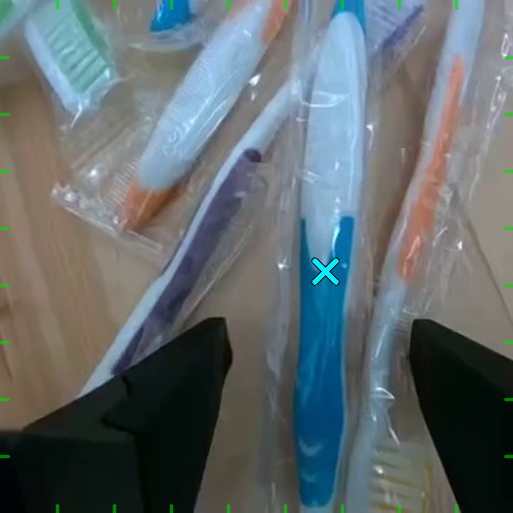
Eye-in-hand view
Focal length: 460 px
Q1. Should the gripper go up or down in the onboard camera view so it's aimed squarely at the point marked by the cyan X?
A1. up

